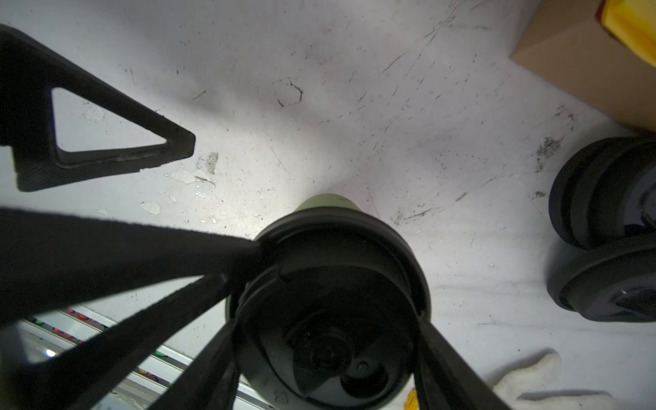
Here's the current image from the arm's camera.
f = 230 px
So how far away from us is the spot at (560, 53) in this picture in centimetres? 14.7 centimetres
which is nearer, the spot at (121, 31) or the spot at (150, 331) the spot at (150, 331)
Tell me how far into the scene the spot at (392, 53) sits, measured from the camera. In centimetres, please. 17.7 centimetres
